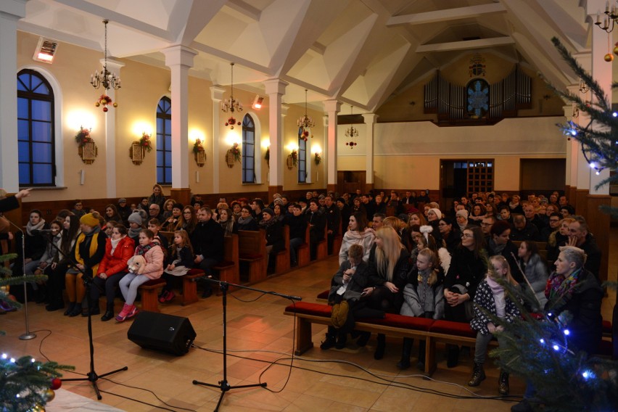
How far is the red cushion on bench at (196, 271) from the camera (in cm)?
717.8
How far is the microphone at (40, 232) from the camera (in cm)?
735.5
